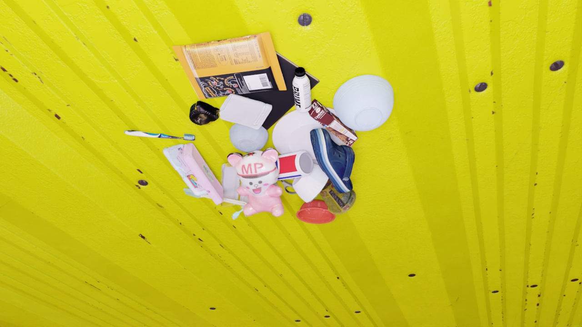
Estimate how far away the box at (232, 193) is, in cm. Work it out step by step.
Edge pixels: (233, 167), (233, 219)
True size across the line of sight ≈ 15.9 cm
Size in pixels = 219 − 167 = 52 px
Focal length ≈ 420 px
Depth = focal length × true size / size in pixels = 420 × 15.9 / 52 = 128.4 cm
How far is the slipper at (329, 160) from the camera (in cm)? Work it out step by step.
Edge pixels: (311, 130), (352, 189)
True size across the line of sight ≈ 19.2 cm
Size in pixels = √((352 − 311)² + (189 − 130)²) = 72 px
Depth = focal length × true size / size in pixels = 420 × 19.2 / 72 = 112.0 cm
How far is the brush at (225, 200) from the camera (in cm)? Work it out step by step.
Edge pixels: (183, 191), (244, 205)
True size across the line of sight ≈ 19.5 cm
Size in pixels = √((244 − 183)² + (205 − 191)²) = 63 px
Depth = focal length × true size / size in pixels = 420 × 19.5 / 63 = 130.0 cm
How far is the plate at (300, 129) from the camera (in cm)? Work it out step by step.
Edge pixels: (272, 132), (344, 144)
True size across the line of sight ≈ 20.1 cm
Size in pixels = √((344 − 272)² + (144 − 132)²) = 73 px
Depth = focal length × true size / size in pixels = 420 × 20.1 / 73 = 115.6 cm
